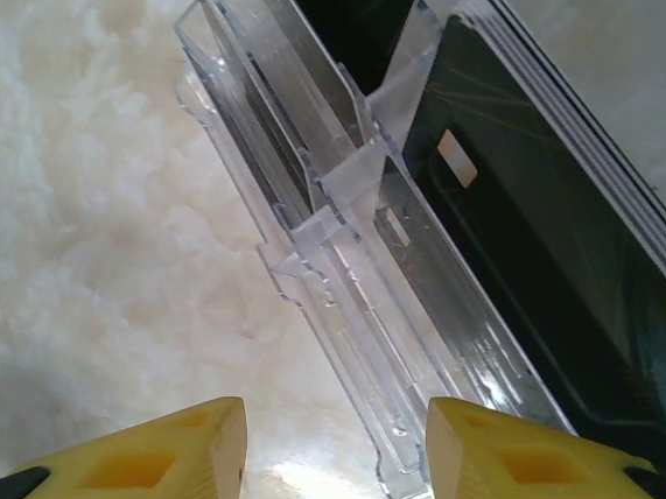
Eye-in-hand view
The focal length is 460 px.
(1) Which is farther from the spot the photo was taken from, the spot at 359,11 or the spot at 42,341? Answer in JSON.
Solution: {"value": "spot at 42,341"}
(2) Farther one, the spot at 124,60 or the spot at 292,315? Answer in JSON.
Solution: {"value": "spot at 124,60"}
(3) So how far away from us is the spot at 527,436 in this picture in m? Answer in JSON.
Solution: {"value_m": 0.072}
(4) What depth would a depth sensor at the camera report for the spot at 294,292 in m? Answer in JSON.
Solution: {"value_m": 0.216}
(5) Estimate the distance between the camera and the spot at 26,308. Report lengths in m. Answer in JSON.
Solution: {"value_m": 0.289}
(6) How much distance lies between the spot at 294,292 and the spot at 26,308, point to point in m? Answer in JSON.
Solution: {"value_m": 0.193}
